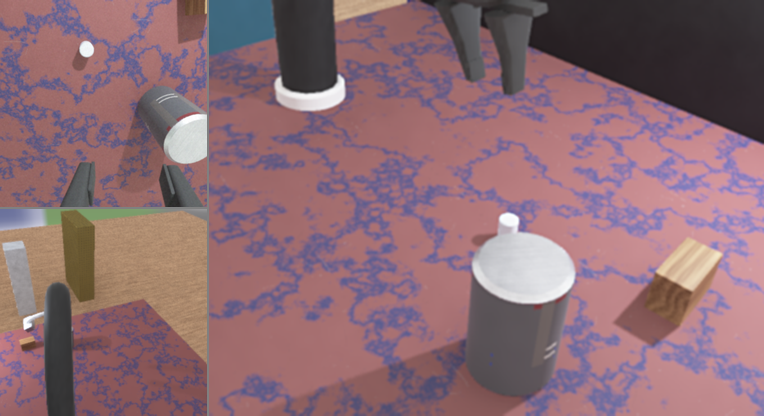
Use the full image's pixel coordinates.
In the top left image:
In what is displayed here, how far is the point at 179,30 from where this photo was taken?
25.9 cm

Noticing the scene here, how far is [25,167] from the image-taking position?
32.7 cm

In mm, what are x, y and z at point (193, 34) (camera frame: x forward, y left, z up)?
(264, -139, 106)

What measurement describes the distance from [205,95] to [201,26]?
12.1 centimetres

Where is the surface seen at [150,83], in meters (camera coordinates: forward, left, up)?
(0.289, -0.080, 0.033)

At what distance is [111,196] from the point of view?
0.394m

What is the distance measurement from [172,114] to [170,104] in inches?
0.80

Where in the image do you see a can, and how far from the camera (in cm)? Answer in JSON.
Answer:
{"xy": [179, 124], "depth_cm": 19.7}

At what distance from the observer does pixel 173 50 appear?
270 millimetres

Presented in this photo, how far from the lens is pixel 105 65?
0.266m

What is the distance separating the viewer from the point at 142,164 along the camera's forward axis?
364mm

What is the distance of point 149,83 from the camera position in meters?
0.288

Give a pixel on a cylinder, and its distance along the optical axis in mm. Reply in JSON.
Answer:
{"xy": [86, 49], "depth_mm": 228}

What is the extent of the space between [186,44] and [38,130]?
0.281 meters

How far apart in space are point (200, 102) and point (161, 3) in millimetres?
186

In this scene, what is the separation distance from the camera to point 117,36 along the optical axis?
0.823 feet
